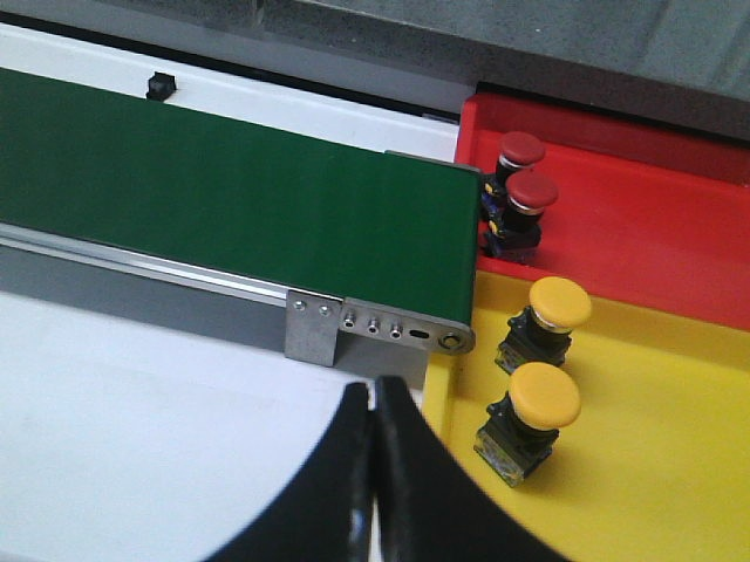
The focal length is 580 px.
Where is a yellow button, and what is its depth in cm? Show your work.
Position in the image: (545, 397)
Endpoints: (510, 395), (579, 395)
Size in the image = 579 − 510 = 69 px
Actual size ≈ 3.7 cm
Depth = focal length × actual size ÷ size in the image = 580 × 3.7 ÷ 69 = 31.1 cm
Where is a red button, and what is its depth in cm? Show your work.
Position in the image: (522, 149)
Endpoints: (500, 148), (544, 148)
Size in the image = 544 − 500 = 44 px
Actual size ≈ 3.4 cm
Depth = focal length × actual size ÷ size in the image = 580 × 3.4 ÷ 44 = 44.8 cm
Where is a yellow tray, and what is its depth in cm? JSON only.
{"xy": [645, 480], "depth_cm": 35.9}
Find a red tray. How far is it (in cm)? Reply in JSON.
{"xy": [647, 225], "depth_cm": 52.9}
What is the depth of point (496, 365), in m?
0.406
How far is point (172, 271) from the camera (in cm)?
34.7
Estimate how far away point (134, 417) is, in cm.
34.7
